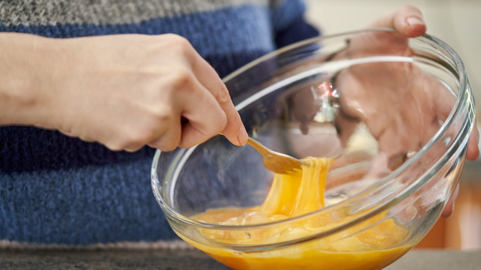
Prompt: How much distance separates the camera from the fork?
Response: approximately 54.3 cm

